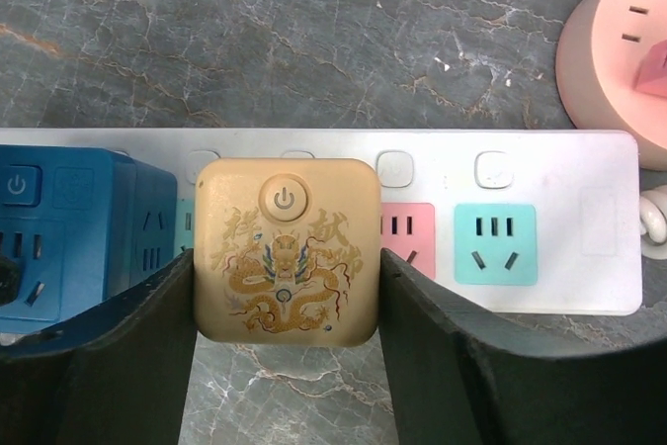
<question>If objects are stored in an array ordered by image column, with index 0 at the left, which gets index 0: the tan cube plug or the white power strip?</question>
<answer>the tan cube plug</answer>
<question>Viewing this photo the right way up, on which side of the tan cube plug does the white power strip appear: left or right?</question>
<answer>right</answer>
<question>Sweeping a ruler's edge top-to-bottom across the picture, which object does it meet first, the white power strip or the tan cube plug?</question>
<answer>the white power strip</answer>
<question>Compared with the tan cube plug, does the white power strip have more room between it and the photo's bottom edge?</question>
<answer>yes</answer>
